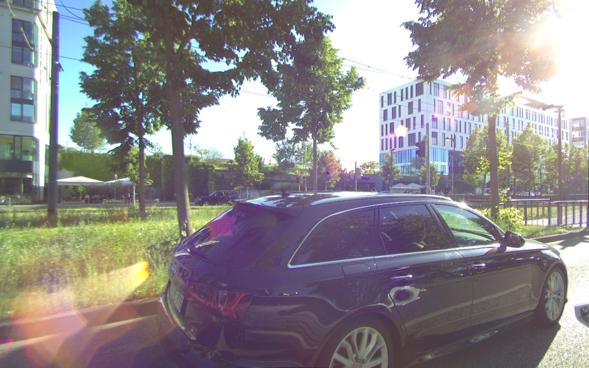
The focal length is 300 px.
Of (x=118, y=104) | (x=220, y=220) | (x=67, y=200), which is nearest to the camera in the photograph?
(x=220, y=220)

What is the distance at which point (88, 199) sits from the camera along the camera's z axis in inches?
1491

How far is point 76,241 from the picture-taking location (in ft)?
19.2

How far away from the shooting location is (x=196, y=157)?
171 ft

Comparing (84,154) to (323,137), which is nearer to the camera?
(323,137)

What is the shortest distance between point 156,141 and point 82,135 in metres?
18.2

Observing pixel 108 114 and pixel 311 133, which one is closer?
pixel 108 114

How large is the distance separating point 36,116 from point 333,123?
1305 inches

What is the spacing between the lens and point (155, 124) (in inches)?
667

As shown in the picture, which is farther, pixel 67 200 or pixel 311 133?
pixel 67 200

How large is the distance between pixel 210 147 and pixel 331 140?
32.7 m

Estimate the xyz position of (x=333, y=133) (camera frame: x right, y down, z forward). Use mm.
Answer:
(2619, -3590, 21346)

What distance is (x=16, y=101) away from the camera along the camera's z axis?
31180mm

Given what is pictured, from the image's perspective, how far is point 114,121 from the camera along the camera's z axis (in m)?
14.1

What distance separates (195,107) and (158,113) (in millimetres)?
10962

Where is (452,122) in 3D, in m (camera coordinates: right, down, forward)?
(35.85, -14.05, 69.60)

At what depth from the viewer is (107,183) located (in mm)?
40554

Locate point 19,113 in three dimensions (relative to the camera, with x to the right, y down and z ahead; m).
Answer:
(-28.60, -7.16, 31.15)

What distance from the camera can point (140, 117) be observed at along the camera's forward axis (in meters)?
15.2

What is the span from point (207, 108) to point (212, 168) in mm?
44084

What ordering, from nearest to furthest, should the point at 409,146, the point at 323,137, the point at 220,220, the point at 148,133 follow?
the point at 220,220
the point at 148,133
the point at 323,137
the point at 409,146

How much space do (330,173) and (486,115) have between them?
24.2 m

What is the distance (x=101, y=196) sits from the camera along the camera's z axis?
3643 centimetres
